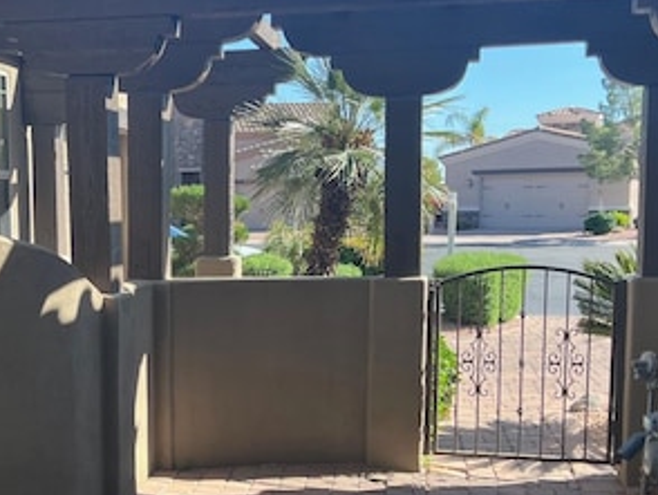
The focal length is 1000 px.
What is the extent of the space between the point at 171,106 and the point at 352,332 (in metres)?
2.25

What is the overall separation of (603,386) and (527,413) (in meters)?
2.31

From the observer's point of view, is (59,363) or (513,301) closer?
(59,363)

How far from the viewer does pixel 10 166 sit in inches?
345

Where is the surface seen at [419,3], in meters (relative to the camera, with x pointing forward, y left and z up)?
(5.79, -0.48, 1.34)

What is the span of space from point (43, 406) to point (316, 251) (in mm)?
8676

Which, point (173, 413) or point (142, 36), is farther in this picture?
point (173, 413)

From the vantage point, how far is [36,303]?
5.19 meters

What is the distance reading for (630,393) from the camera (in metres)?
7.11

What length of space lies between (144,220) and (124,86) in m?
0.99

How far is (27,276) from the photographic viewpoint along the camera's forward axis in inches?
202

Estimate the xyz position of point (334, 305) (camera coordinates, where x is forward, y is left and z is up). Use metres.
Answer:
(7.19, -0.03, -0.42)

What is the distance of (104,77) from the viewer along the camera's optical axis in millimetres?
5998

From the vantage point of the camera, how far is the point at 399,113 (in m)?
7.06

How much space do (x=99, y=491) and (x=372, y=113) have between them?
8926mm

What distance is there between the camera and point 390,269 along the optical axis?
281 inches

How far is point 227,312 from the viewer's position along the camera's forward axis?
7155 millimetres

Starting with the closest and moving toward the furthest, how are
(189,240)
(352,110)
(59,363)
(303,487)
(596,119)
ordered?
(59,363)
(303,487)
(352,110)
(189,240)
(596,119)

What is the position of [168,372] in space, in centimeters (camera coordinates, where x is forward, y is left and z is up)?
(710, 115, -90)

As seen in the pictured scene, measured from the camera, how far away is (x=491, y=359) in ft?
42.5

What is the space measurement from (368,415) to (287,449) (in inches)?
25.3

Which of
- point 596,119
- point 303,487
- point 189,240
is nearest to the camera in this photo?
point 303,487

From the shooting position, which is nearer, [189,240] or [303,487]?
[303,487]
